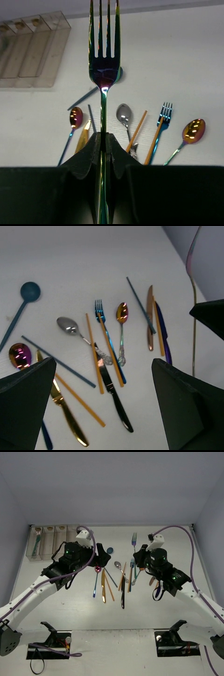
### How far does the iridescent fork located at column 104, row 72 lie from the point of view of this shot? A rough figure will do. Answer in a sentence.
The depth of the iridescent fork located at column 104, row 72 is 13 cm.

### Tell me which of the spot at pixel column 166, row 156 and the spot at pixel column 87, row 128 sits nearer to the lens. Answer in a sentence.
From the camera's viewpoint, the closer of the spot at pixel column 166, row 156 and the spot at pixel column 87, row 128 is the spot at pixel column 166, row 156.

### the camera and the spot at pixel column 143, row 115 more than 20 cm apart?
yes

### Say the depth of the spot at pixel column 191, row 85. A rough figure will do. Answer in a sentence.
Relative to the camera, the spot at pixel column 191, row 85 sits at a depth of 40 cm.

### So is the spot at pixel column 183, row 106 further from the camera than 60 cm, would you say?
no

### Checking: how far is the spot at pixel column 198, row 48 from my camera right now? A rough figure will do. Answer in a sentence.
Looking through the camera, the spot at pixel column 198, row 48 is about 43 cm away.

